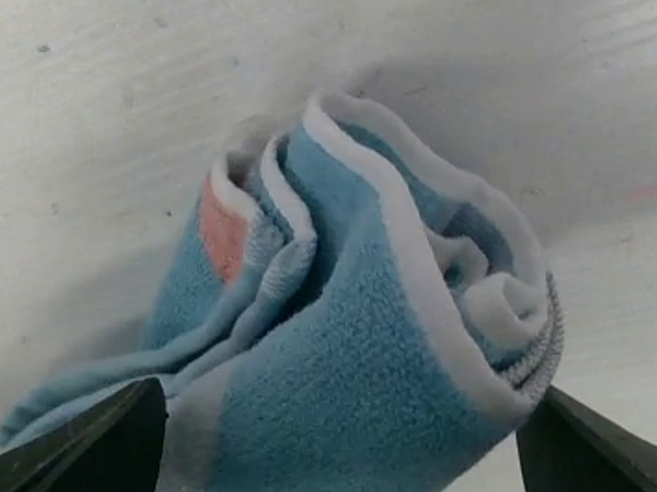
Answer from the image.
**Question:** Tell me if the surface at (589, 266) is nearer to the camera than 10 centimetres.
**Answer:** No

